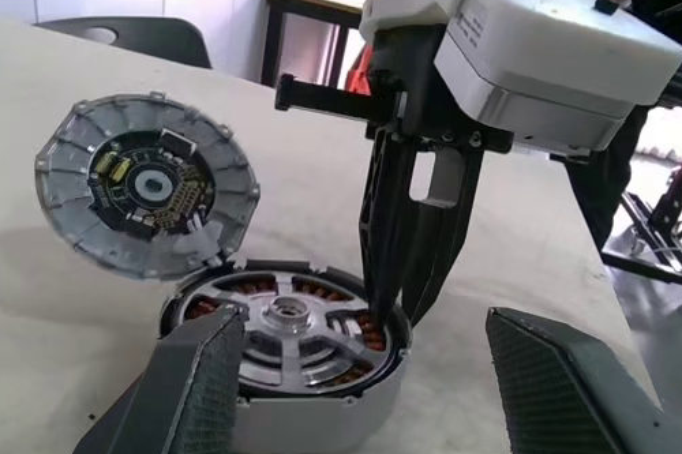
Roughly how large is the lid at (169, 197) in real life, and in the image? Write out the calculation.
Physical size ≈ 7.8 cm
Edges: (50, 138), (243, 234)
Size in pixels = sqrt((243 - 50)^2 + (234 - 138)^2) = 216 px
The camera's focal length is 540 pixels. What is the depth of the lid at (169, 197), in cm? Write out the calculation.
Distance from the camera = focal length * physical size / size in pixels = 540 * 7.8 / 216 = 19.5 cm
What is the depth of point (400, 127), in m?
0.175
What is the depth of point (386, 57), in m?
0.177
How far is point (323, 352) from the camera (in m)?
0.189
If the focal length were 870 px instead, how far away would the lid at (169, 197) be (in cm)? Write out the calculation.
Distance from the camera = focal length * physical size / size in pixels = 870 * 7.8 / 216 = 31.4 cm
